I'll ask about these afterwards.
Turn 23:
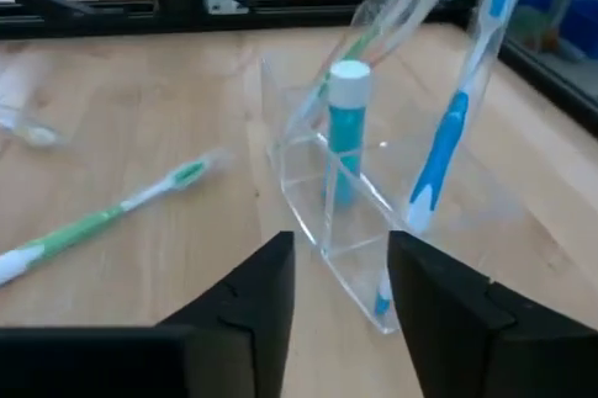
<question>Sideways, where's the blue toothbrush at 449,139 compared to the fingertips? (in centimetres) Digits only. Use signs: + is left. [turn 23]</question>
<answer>-6.1</answer>
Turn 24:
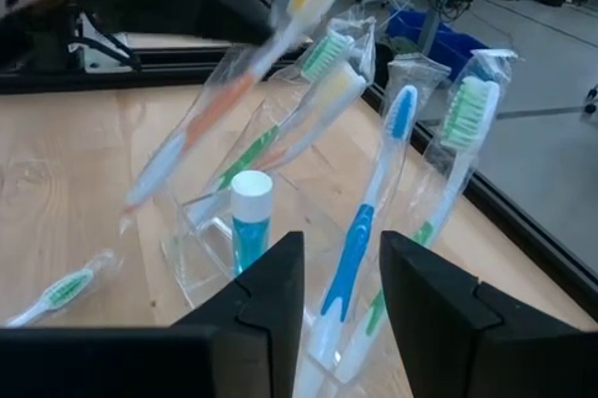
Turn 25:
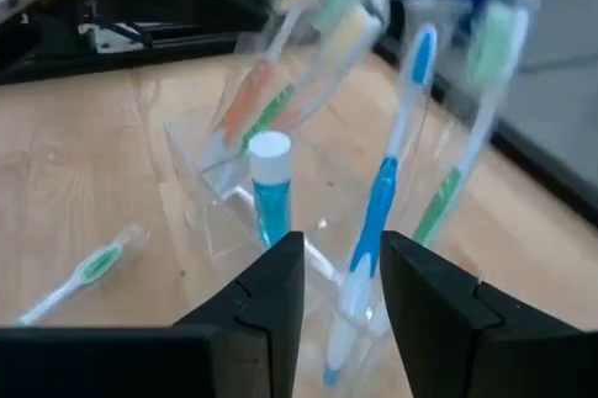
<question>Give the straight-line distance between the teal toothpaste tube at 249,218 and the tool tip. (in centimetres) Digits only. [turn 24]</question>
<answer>11.0</answer>
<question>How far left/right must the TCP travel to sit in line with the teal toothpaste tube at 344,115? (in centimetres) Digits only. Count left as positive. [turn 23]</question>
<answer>-1.3</answer>
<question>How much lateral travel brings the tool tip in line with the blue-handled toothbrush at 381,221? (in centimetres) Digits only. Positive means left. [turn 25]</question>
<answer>-2.8</answer>
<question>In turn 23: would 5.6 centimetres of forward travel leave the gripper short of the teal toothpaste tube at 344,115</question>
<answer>yes</answer>
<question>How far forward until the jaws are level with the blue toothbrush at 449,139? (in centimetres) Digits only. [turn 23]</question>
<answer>9.4</answer>
